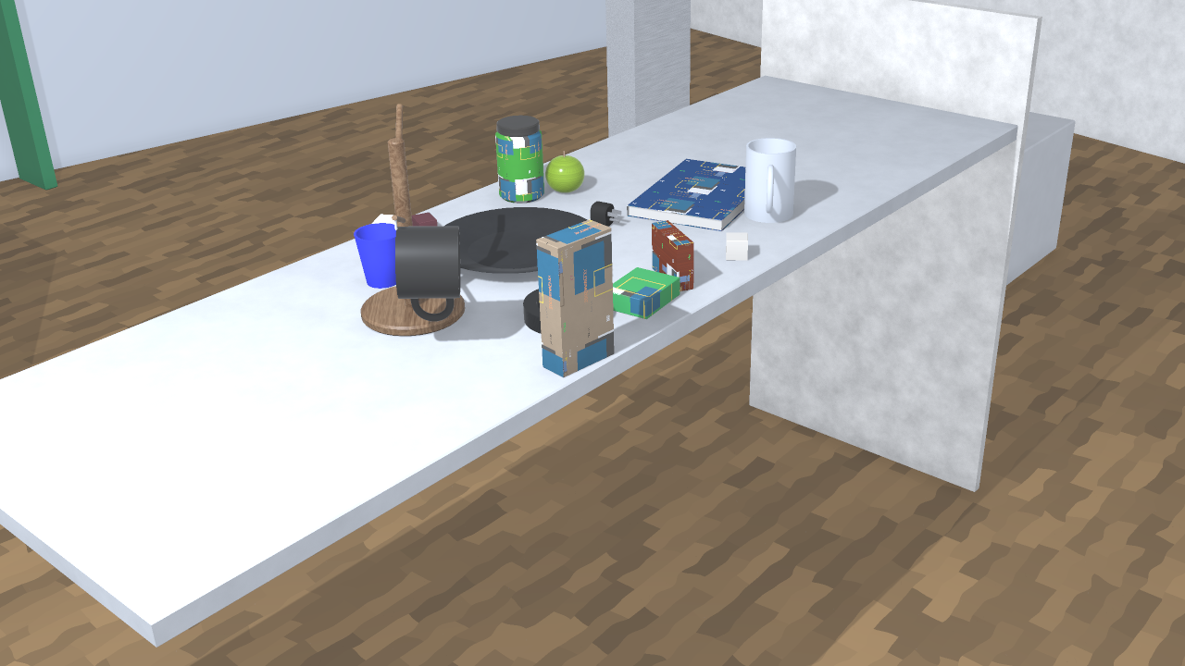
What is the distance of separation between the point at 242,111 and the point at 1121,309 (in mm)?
3377

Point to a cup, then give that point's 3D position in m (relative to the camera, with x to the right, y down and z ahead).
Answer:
[378, 253], at (-0.297, -0.110, 1.763)

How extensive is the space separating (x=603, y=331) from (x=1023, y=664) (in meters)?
1.167

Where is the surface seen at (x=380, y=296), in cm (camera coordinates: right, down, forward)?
(-29.0, -5.0, 173.9)

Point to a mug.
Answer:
(769, 179)

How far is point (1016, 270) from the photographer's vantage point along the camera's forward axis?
3.642 m

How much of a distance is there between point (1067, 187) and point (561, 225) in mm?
2875

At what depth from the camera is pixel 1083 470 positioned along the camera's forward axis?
109.57 inches

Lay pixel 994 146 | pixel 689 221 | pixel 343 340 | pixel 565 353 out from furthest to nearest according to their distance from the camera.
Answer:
pixel 994 146 → pixel 689 221 → pixel 343 340 → pixel 565 353

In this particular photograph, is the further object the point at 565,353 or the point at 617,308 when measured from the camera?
the point at 617,308

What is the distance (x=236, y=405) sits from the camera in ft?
4.965

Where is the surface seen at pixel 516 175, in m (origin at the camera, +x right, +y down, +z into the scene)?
(-0.123, -0.254, 2.044)

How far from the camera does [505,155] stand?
2034 millimetres

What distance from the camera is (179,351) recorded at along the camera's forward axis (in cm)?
164.2

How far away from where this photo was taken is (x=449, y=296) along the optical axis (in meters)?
1.565

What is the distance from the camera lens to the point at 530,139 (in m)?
2.023

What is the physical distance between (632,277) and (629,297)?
6.0 centimetres

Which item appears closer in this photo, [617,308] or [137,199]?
[617,308]

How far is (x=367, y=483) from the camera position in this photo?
4.457ft
